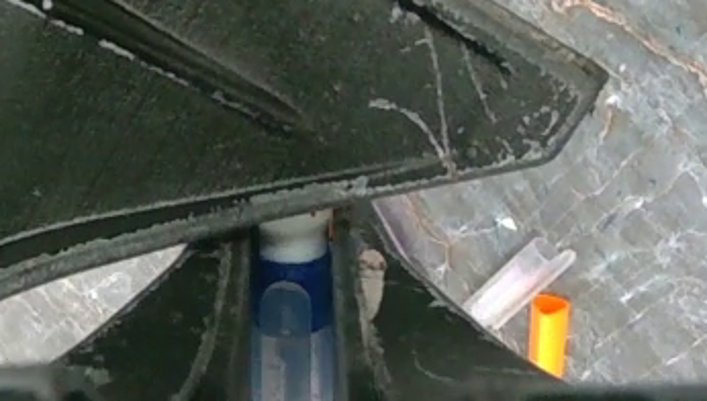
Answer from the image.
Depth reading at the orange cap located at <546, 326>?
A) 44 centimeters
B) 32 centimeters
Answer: B
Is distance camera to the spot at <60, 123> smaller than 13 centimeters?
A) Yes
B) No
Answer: A
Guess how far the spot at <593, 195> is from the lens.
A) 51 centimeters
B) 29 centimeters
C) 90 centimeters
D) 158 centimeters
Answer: B
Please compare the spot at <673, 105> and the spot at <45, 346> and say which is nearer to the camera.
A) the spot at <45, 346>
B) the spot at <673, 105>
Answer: B
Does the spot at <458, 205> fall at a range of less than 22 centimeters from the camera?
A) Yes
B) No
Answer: B
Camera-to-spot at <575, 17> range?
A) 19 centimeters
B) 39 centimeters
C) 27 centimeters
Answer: C
